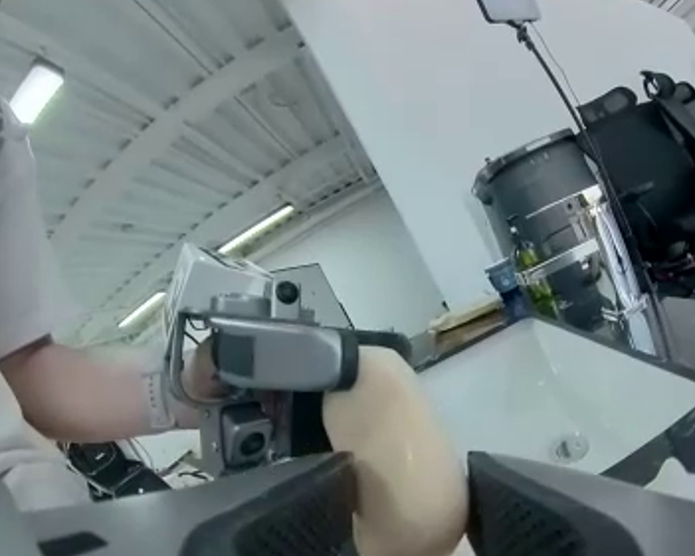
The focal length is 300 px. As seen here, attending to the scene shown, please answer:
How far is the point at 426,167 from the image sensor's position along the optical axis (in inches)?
47.40

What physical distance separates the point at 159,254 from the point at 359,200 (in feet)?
9.574

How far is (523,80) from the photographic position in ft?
4.568

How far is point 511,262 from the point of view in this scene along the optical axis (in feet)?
2.329

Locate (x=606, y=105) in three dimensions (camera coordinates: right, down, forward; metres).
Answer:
(1.274, -0.945, 1.080)

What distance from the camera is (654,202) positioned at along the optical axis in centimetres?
92.3

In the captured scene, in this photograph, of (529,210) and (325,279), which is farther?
(325,279)

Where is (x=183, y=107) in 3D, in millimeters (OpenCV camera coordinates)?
(-1193, -1204, 1933)

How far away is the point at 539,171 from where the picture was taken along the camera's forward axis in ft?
3.862

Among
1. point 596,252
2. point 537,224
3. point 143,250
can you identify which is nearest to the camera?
point 596,252

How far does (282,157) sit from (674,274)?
3668mm

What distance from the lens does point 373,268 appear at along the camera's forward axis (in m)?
4.574

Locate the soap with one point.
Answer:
[406, 491]

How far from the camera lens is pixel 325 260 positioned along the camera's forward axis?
4661 mm

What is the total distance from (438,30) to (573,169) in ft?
3.703

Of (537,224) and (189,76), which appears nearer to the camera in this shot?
(537,224)

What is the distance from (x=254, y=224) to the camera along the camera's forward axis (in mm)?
3916

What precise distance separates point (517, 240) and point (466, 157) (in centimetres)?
112.0
